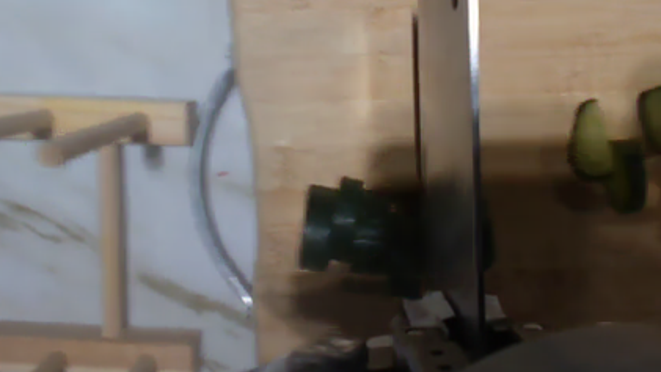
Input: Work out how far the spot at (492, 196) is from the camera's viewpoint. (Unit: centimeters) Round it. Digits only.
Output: 32
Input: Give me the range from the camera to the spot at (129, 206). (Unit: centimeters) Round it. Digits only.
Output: 34
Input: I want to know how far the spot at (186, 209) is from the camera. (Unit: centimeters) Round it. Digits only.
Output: 34
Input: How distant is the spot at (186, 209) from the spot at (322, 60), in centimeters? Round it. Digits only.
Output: 10
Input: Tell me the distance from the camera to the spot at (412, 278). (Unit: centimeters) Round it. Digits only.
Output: 30
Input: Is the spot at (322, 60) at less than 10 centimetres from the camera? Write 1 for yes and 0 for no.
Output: 0
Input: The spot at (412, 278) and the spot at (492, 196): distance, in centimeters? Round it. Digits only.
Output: 6
